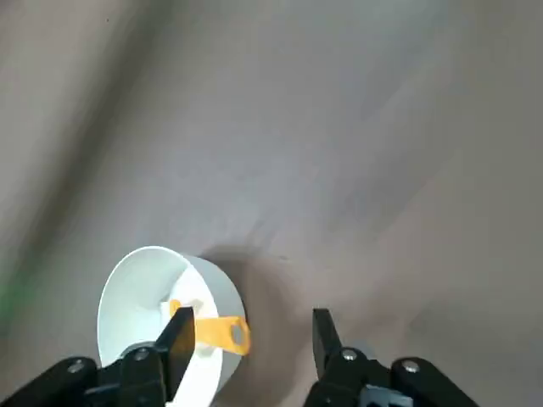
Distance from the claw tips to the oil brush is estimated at five centimetres.
